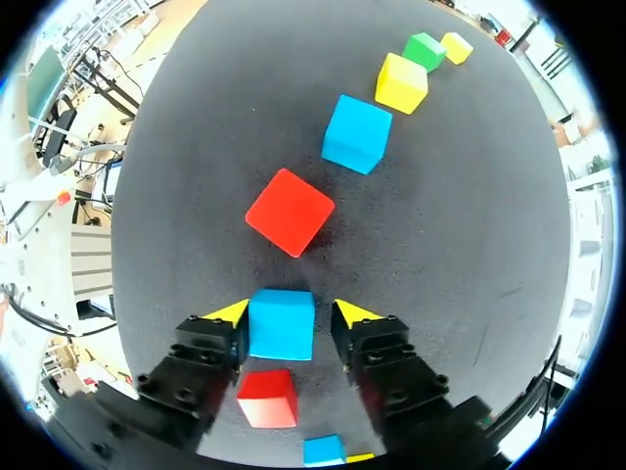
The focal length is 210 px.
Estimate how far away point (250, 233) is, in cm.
11.8
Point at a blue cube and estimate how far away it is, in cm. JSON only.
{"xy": [283, 324], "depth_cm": 8.5}
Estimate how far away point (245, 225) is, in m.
0.12
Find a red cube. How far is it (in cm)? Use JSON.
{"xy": [290, 212], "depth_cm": 8.8}
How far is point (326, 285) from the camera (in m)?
0.12
